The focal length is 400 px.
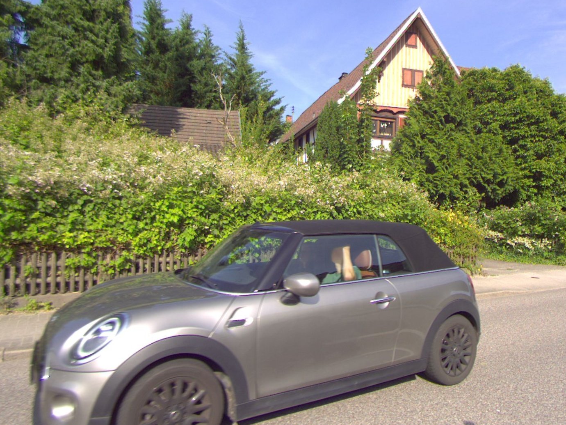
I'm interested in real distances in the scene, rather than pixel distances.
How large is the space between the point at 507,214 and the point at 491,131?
16.8 ft

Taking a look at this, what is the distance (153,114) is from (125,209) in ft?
54.8

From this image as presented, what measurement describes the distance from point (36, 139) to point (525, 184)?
18.2 meters

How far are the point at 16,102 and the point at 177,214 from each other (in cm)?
864

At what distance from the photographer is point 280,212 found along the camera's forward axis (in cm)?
738

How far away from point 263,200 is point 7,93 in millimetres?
10400

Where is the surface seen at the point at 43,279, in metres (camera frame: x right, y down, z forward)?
(-3.26, 0.88, 5.71)

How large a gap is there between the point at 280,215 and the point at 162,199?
6.89 feet

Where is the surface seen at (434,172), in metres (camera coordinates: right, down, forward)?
(6.16, -1.57, 16.07)

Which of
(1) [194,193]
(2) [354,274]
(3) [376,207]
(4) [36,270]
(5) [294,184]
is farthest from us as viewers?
(5) [294,184]

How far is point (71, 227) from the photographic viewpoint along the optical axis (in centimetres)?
589

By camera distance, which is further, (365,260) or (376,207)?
(376,207)

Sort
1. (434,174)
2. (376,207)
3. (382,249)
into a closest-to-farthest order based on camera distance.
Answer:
(382,249)
(376,207)
(434,174)

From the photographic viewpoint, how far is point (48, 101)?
43.9 feet

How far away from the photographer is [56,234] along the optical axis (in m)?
5.72

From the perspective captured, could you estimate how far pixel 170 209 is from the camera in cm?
629

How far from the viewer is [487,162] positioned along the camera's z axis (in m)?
16.4

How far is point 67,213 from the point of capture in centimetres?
587

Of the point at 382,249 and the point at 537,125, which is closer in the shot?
the point at 382,249

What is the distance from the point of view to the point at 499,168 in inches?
639

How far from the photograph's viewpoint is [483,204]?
18294mm

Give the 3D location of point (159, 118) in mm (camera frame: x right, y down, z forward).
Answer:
(-6452, -4757, 21598)

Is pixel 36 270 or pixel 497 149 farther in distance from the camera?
pixel 497 149
